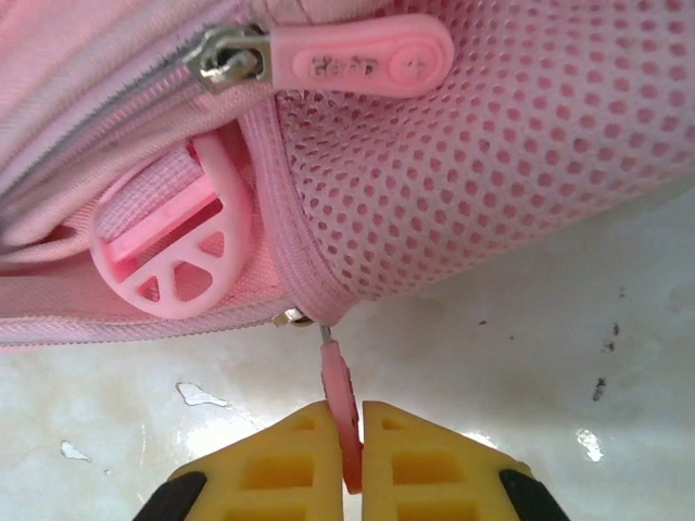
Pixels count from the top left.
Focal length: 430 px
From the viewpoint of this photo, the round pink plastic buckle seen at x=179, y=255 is 8 centimeters away.
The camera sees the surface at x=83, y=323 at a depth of 9 centimeters.
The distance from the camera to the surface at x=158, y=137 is 8 centimeters.
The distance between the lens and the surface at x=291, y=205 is 8 centimeters.
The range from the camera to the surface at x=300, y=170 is 8 centimeters.
